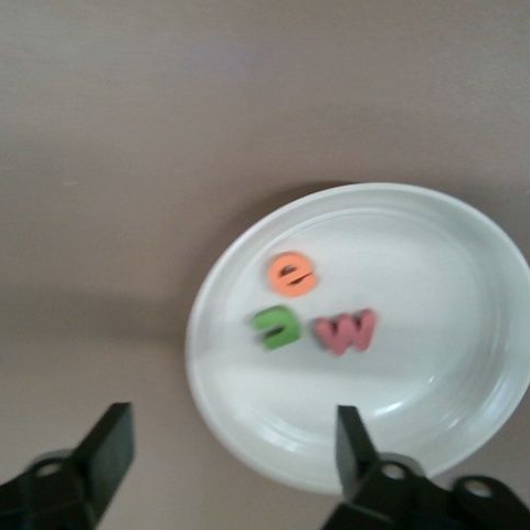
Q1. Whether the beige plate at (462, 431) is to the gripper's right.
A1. Yes

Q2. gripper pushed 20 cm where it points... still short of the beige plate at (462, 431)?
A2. No

